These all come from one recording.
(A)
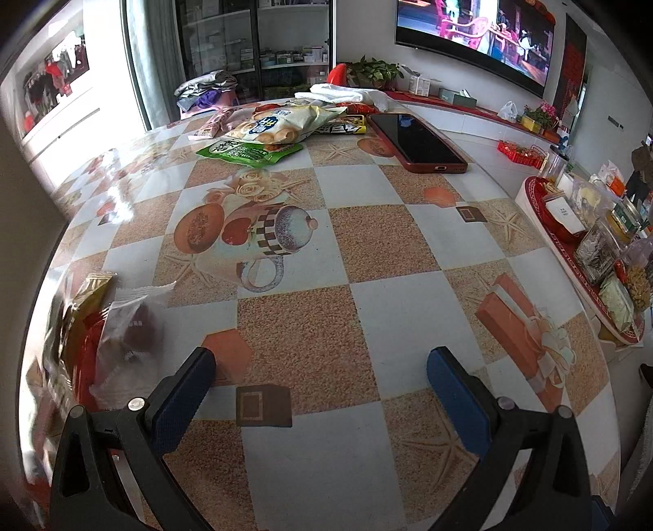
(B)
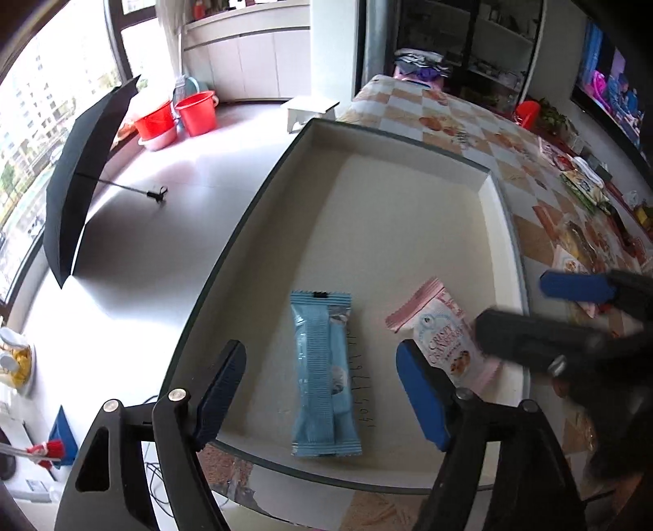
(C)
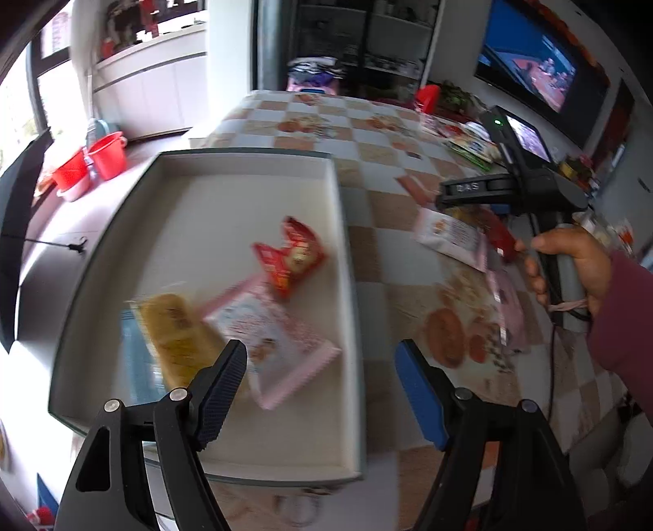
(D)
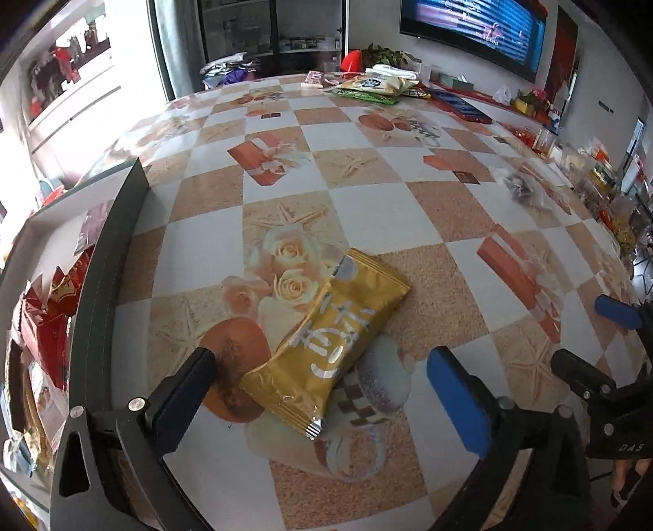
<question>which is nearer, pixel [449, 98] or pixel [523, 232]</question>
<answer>Pixel [523, 232].</answer>
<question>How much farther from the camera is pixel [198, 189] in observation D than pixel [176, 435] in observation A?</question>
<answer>12.3 cm.</answer>
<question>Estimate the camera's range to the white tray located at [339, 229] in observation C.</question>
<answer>19.4 cm.</answer>
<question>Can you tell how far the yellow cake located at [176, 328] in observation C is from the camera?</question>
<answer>13.5 cm.</answer>
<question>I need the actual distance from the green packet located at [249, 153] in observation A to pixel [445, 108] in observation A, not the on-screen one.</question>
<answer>200.0 cm.</answer>
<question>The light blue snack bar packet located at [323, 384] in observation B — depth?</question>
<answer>12.5 cm.</answer>
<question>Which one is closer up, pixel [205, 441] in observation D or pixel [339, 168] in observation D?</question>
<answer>Pixel [205, 441] in observation D.</answer>
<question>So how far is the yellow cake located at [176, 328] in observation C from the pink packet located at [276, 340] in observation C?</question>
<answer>6.5 cm.</answer>
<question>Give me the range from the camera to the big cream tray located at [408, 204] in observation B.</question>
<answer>21.6 cm.</answer>
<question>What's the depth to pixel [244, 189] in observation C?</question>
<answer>25.1 cm.</answer>
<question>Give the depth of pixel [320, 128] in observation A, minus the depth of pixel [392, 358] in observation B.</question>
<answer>11.4 cm.</answer>
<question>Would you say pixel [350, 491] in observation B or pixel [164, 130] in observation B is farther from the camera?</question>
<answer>Pixel [164, 130] in observation B.</answer>
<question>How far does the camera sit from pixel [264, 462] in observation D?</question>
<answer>8.5 cm.</answer>
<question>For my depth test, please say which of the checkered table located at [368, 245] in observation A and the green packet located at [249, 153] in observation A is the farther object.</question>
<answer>The green packet.</answer>
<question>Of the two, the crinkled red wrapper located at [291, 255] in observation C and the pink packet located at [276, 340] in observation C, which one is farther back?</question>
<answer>The crinkled red wrapper.</answer>
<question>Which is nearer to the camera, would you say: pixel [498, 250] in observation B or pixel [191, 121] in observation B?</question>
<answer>Pixel [498, 250] in observation B.</answer>
